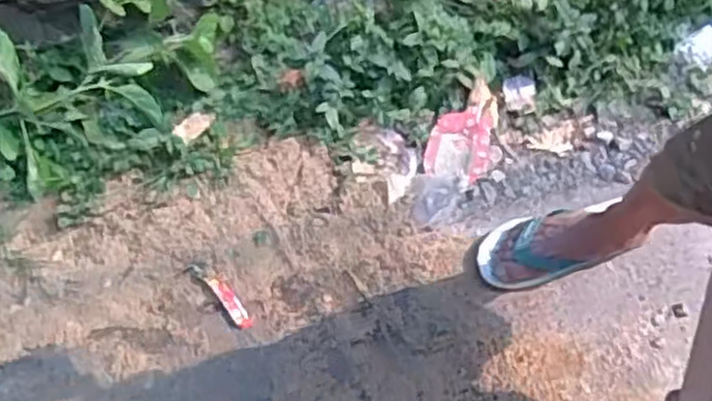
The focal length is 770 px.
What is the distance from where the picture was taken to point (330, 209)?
1290 mm

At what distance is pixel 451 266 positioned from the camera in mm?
1197

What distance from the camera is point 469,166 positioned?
131.4cm

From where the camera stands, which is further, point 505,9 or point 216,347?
point 505,9

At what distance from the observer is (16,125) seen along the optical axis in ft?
4.22

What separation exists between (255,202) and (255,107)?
177 millimetres

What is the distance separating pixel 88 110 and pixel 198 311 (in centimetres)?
40.0

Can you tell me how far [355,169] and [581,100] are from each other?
42.5 cm

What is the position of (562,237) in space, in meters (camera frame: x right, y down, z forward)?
(0.305, 0.055, 1.142)

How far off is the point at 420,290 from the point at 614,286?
11.65 inches

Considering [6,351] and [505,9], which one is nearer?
[6,351]

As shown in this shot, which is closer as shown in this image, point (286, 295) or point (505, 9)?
point (286, 295)

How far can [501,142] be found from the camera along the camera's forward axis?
4.389 ft

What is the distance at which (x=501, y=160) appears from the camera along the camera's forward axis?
1324 millimetres

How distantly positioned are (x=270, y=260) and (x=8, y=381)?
0.43 meters

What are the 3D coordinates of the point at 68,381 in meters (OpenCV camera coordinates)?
(-0.426, 0.268, 1.142)

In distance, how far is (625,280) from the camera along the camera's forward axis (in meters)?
1.18

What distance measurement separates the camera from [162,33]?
1.32 meters

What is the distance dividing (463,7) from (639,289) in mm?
583

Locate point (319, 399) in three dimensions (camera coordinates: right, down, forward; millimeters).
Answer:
(-53, 284, 1103)

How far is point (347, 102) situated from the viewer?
1.31 meters
